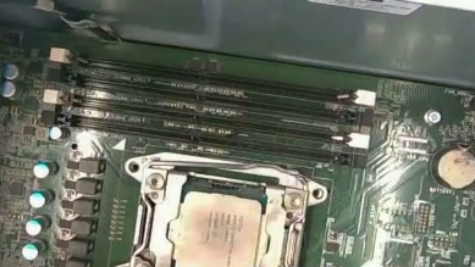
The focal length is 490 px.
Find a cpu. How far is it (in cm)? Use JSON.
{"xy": [217, 233], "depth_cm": 24.3}
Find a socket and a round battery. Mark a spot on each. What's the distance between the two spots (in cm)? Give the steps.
Socket: at (150, 245), depth ≈ 24.6 cm
Round battery: at (454, 163), depth ≈ 24.3 cm
Offset across the image ≈ 15.9 cm
Depth offset = 24.6 − 24.3 = 0.3 cm
Distance = √(offset across the image² + depth offset²) = √(15.9² + 0.3²) = 15.9 cm
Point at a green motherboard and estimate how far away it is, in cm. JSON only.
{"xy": [406, 235], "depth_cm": 24.9}
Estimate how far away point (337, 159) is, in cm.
24.7
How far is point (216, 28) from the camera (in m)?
0.202
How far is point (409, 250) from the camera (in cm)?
24.9
